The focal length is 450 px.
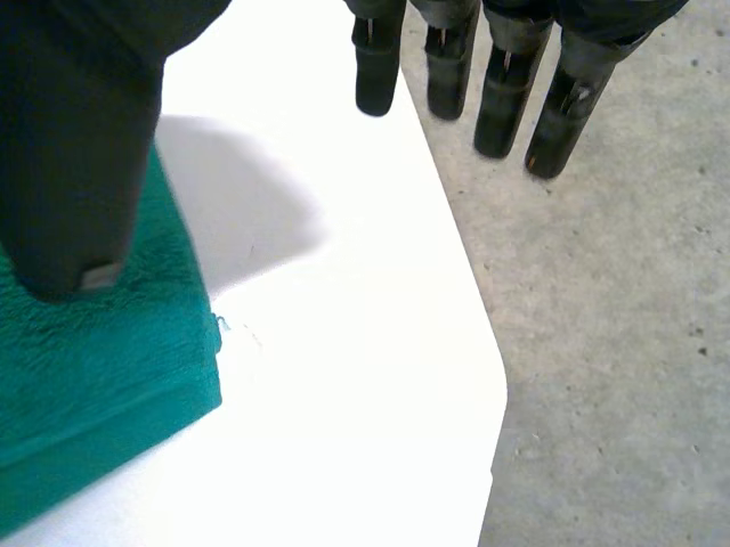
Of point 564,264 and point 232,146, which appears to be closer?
point 232,146

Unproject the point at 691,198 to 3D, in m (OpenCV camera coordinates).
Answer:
(0.329, -0.071, 0.443)

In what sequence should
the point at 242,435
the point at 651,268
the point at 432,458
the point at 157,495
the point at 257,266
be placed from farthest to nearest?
the point at 651,268, the point at 432,458, the point at 257,266, the point at 242,435, the point at 157,495

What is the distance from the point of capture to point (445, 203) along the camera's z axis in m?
0.53

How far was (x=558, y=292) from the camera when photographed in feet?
1.71

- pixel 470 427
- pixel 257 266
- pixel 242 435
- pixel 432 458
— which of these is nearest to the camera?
pixel 242 435

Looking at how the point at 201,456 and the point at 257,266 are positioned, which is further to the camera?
the point at 257,266

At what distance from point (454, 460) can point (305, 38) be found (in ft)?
1.12

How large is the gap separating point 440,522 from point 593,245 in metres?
0.34

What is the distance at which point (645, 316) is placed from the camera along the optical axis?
49.0cm

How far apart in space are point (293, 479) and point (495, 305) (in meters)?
0.41

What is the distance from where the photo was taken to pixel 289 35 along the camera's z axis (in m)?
0.30

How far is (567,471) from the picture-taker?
57.8 centimetres

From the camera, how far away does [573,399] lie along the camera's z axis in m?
0.55

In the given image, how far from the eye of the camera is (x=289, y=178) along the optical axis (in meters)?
0.26

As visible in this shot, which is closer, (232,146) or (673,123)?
(232,146)

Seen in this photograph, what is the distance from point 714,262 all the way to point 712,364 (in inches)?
4.43

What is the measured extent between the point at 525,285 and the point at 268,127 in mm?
388

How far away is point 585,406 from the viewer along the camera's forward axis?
54.5 centimetres

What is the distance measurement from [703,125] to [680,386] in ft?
0.91

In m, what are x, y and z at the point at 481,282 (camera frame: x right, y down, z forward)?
(0.150, 0.015, 0.557)

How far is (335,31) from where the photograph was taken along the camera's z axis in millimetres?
376

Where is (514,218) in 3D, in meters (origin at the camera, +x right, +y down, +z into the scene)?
(0.178, -0.060, 0.519)
